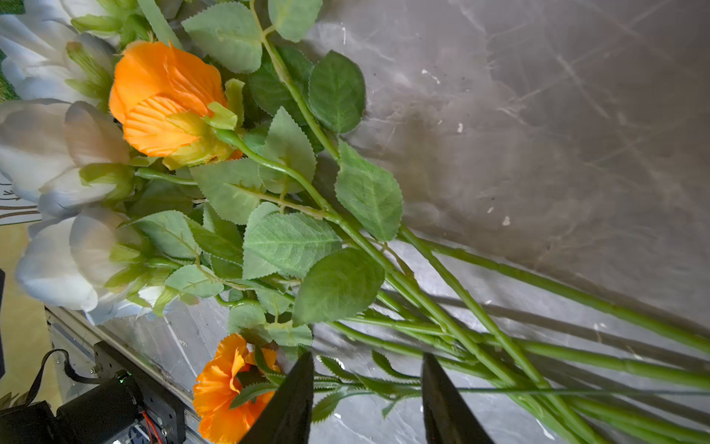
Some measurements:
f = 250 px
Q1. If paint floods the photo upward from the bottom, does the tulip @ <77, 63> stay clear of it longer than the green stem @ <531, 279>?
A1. yes

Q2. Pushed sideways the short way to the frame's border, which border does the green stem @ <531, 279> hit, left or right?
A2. right

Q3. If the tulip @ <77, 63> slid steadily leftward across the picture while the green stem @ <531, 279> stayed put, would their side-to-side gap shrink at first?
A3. no

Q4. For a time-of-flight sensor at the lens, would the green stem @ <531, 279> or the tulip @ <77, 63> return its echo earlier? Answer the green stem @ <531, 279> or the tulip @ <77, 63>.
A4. the green stem

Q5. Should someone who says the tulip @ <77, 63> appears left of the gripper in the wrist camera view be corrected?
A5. no

